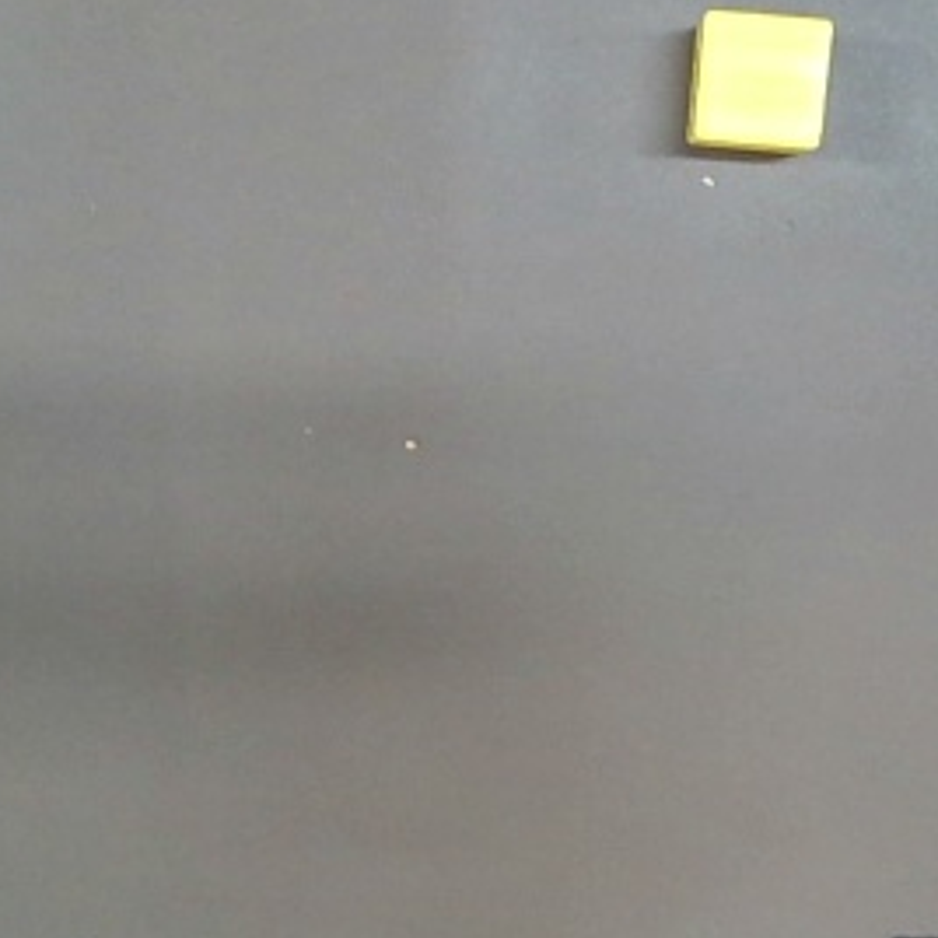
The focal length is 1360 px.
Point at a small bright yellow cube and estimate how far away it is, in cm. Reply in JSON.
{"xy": [764, 64], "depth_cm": 51.6}
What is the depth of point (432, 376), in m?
0.59
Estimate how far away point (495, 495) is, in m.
0.60
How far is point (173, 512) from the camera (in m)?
0.60
